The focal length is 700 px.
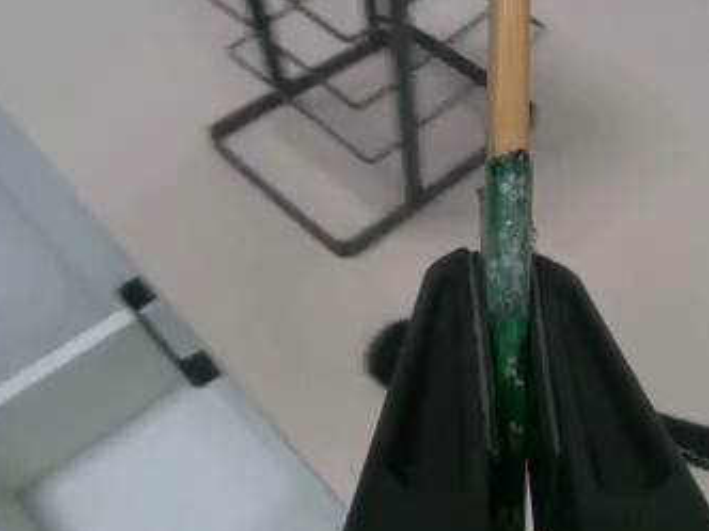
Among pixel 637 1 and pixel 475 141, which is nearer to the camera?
pixel 475 141

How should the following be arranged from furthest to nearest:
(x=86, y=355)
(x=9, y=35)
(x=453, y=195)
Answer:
(x=86, y=355), (x=9, y=35), (x=453, y=195)

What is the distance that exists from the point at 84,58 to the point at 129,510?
1.478 feet

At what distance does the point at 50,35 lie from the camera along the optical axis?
1.714ft

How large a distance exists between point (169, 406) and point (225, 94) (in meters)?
0.402

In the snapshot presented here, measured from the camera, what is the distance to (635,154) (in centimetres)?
46.4

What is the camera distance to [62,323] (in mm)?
1328

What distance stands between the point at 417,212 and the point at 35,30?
311 mm

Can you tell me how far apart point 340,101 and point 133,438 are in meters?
0.462

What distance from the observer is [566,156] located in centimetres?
45.8

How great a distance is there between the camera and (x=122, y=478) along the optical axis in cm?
75.0

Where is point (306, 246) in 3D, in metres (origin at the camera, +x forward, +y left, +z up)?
(0.401, 0.025, 0.010)

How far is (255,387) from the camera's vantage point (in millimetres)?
347

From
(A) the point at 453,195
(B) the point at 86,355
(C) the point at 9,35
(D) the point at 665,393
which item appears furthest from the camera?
(B) the point at 86,355

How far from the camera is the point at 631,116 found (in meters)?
0.488

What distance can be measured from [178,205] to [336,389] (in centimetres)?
15.3

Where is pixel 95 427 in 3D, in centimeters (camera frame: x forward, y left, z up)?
(72.1, 25.3, -16.2)

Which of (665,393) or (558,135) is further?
(558,135)

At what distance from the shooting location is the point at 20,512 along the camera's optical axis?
2.296 ft

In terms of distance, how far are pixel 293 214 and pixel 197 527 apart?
436 mm

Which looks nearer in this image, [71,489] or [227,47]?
[227,47]

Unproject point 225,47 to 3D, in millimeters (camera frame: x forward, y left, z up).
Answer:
(518, 89, 155)

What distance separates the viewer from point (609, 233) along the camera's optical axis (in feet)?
1.366
